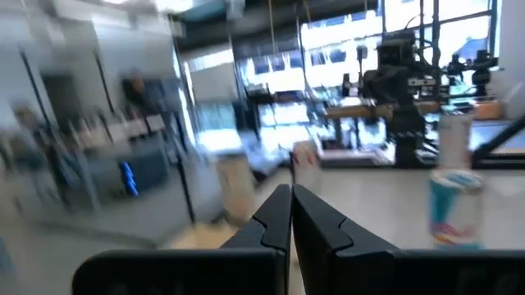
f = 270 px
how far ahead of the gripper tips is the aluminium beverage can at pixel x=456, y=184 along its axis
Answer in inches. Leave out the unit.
6.2
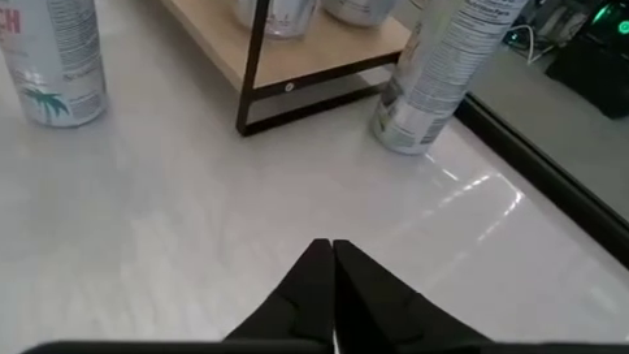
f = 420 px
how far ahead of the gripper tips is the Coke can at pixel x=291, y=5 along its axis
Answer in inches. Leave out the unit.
10.0
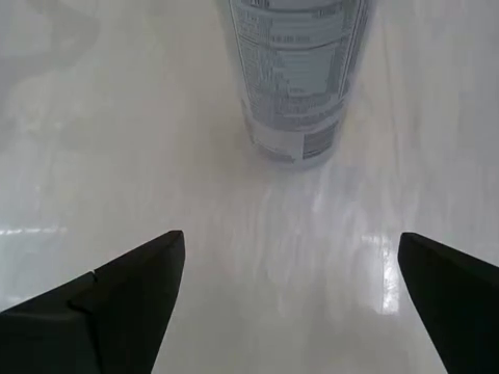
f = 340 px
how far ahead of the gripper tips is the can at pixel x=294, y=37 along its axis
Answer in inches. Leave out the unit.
1.0
